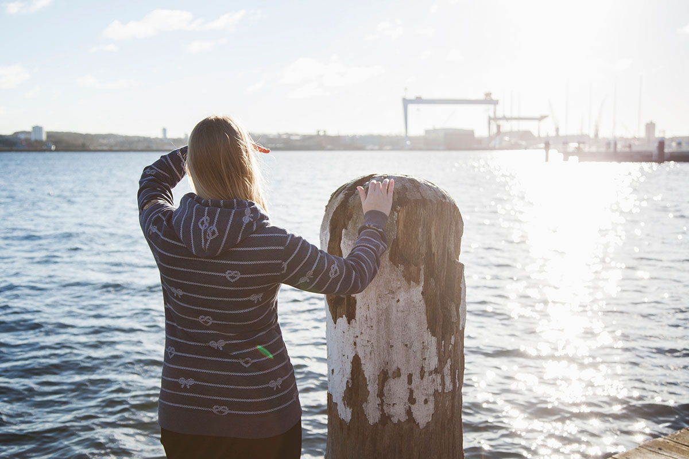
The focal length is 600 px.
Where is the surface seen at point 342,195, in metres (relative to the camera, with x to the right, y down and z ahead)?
(-0.01, -0.13, 2.37)

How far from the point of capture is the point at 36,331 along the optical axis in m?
8.00

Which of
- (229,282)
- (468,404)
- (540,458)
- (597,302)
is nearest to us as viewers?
(229,282)

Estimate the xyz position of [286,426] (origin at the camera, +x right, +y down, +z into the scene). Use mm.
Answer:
(-188, 642, 1969)

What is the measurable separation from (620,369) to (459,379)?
491cm

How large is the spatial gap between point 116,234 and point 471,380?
13.9 metres

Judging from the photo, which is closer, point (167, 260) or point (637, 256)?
point (167, 260)

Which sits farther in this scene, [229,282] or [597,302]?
[597,302]

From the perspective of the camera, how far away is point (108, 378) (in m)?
6.39

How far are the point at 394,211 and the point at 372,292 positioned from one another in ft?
1.05

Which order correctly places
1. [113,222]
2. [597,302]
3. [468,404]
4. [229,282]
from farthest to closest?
[113,222] → [597,302] → [468,404] → [229,282]

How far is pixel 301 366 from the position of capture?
21.5 feet

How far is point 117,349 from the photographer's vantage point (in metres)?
7.26

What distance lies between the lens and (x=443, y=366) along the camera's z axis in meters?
2.37

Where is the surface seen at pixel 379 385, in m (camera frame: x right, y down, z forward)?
(0.13, 0.60, 2.32)

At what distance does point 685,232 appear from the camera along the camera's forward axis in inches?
647

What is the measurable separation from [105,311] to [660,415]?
7.35 metres

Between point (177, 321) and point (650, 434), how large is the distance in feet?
15.4

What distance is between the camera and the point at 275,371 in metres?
1.94

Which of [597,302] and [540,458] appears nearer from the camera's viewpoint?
[540,458]

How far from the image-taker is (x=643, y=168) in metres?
53.6

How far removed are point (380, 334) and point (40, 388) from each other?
5132mm

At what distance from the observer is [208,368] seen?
1.89 meters
